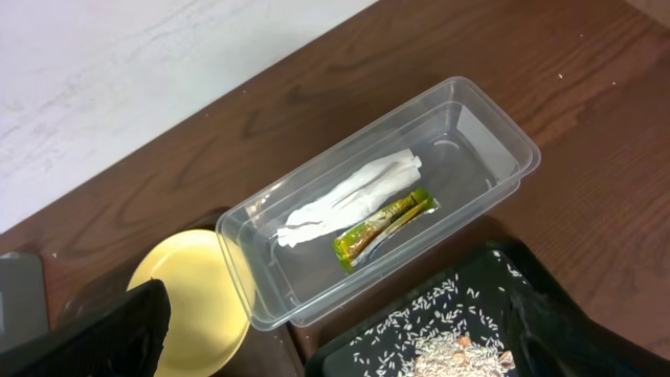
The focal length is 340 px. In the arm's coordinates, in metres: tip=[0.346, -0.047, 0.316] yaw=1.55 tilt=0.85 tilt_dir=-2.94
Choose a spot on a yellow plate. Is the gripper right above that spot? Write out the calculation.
Yellow plate: at (184, 262)
Where the gripper would land: (400, 324)
Offset right in the image ≈ -0.288 m
Offset up in the image ≈ 0.077 m
Image right, in the arm's axes = (cos(yaw), sin(yaw)) = (cos(1.55), sin(1.55)) = (0.021, 1.000)
Image up, in the arm's axes = (-sin(yaw), cos(yaw)) = (-1.000, 0.021)
Move = offset right × image right + offset up × image up = -0.288 × (0.021, 1.000) + 0.077 × (-1.000, 0.021) = (-0.083, -0.286) m
Target = tip + move = (0.346, -0.047) + (-0.083, -0.286) = (0.263, -0.333) m
Distance to move = √((-0.083)² + (-0.286)²) = 0.298 m
Lined up (within 0.02 m)? 0.298 ≥ 0.02, so no
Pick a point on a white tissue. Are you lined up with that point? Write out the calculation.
White tissue: at (387, 174)
Where the gripper would land: (400, 324)
Offset right in the image ≈ -0.003 m
Offset up in the image ≈ 0.174 m
Image right, in the arm's axes = (cos(yaw), sin(yaw)) = (cos(1.55), sin(1.55)) = (0.021, 1.000)
Image up, in the arm's axes = (-sin(yaw), cos(yaw)) = (-1.000, 0.021)
Move = offset right × image right + offset up × image up = -0.003 × (0.021, 1.000) + 0.174 × (-1.000, 0.021) = (-0.174, 0.001) m
Target = tip + move = (0.346, -0.047) + (-0.174, 0.001) = (0.172, -0.046) m
Distance to move = √((-0.174)² + 0.001²) = 0.174 m
Lined up (within 0.02 m)? 0.174 ≥ 0.02, so no
